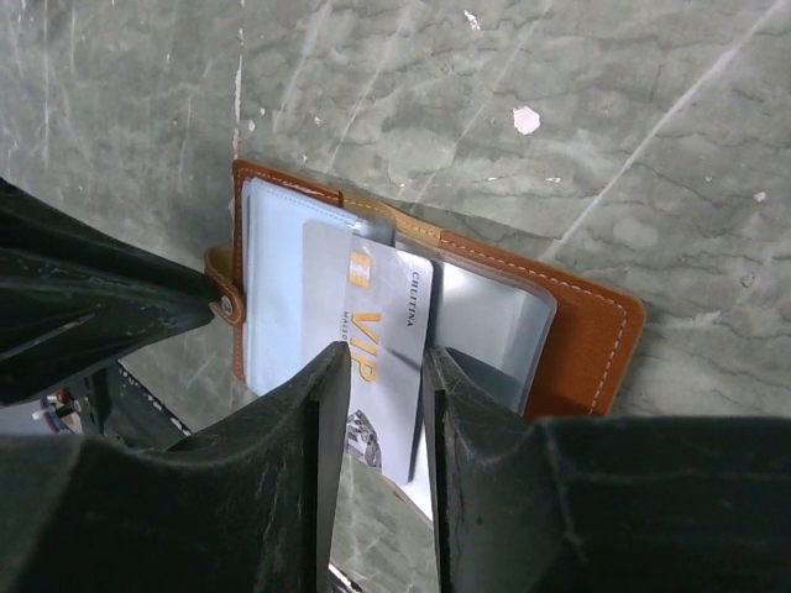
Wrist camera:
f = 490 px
Query: Can you tell me the distance from the gripper's fingers to the pale VIP card at (366, 299)?
Result: approx. 0.8 inches
